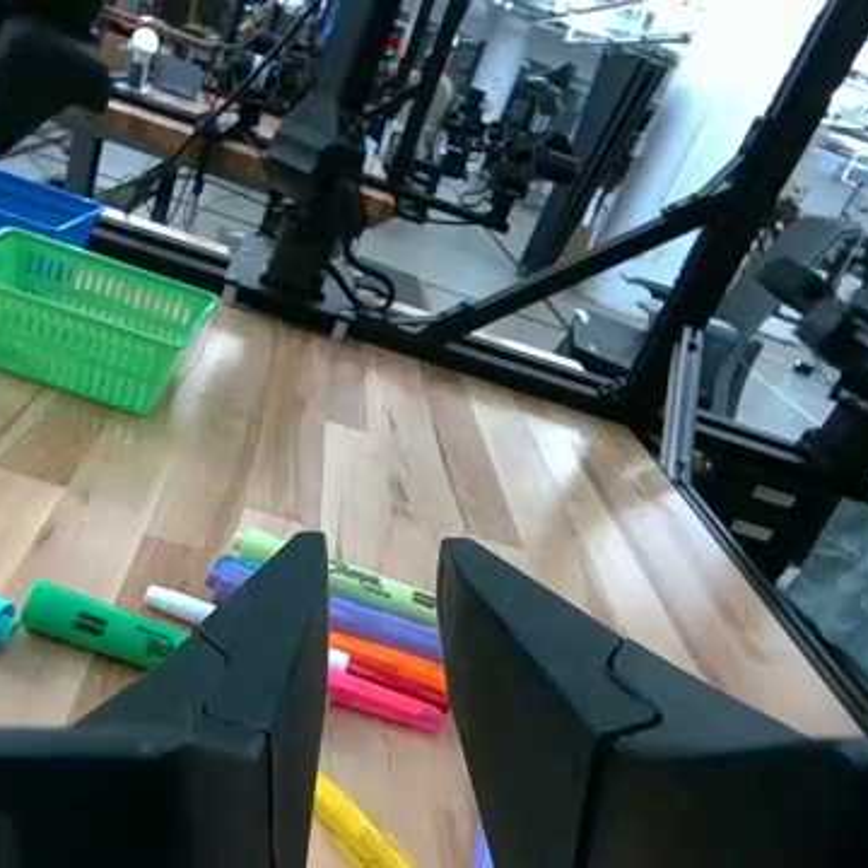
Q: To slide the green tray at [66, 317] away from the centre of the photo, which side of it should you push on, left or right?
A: right
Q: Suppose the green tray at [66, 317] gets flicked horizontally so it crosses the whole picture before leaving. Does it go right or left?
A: right
